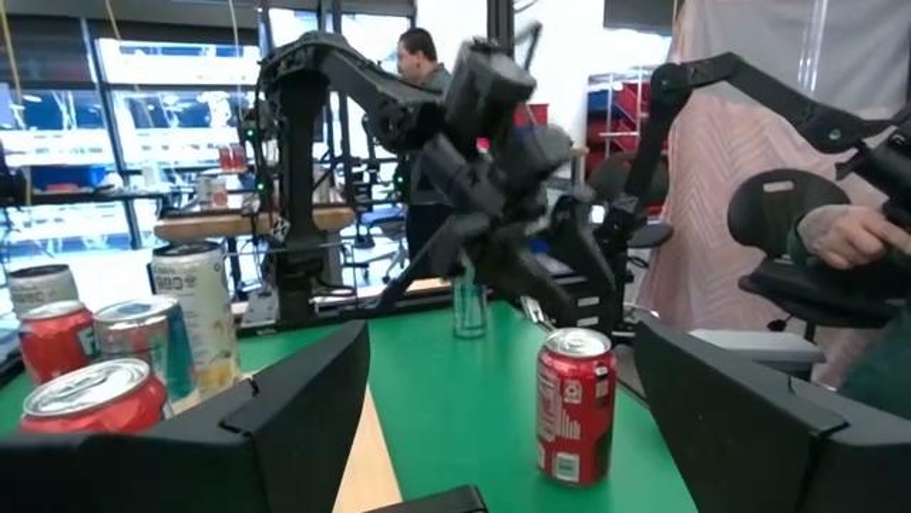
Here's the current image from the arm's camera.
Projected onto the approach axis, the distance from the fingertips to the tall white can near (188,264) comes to 10.8 in.
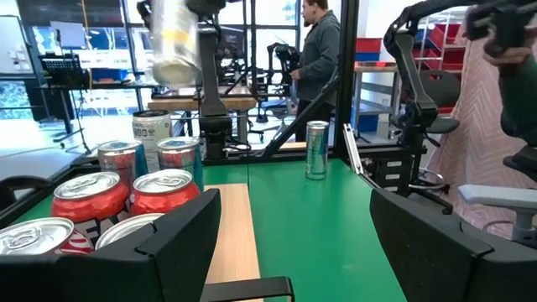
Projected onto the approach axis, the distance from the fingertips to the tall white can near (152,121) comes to 11.9 in.
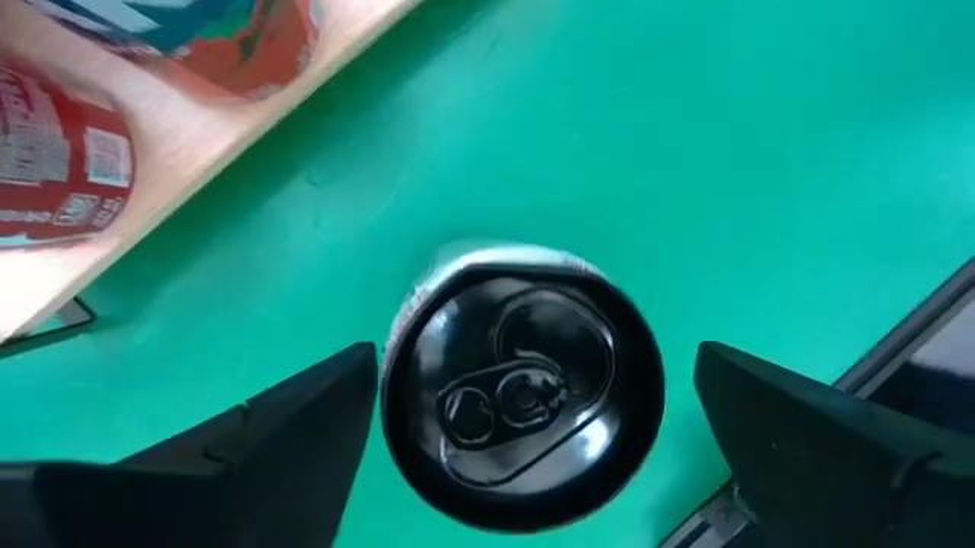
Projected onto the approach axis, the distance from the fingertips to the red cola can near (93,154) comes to 2.4 in.
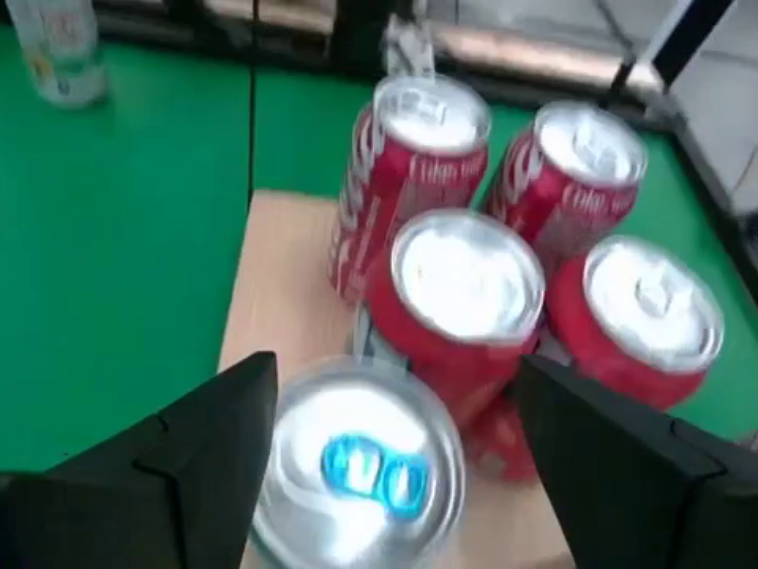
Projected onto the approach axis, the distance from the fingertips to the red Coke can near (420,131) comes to 5.2 in.
